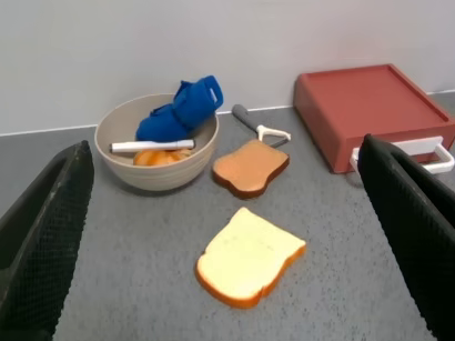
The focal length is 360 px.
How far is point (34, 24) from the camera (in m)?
0.478
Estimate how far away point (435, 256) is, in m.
0.082
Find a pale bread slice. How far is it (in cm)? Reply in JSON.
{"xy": [250, 258], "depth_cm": 38.6}
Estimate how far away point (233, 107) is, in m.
0.587
